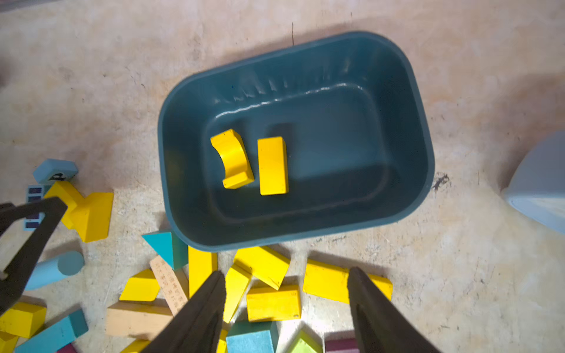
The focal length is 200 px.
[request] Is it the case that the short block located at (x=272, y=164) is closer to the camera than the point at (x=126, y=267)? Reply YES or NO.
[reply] YES
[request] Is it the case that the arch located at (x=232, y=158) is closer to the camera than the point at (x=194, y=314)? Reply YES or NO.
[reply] NO
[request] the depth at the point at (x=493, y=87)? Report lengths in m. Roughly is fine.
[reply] around 0.23 metres
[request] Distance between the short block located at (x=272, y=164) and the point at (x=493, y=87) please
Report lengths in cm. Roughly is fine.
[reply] around 27 centimetres
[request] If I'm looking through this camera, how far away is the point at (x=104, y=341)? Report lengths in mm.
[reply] around 255 millimetres
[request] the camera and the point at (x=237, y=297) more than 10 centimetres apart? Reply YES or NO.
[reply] YES
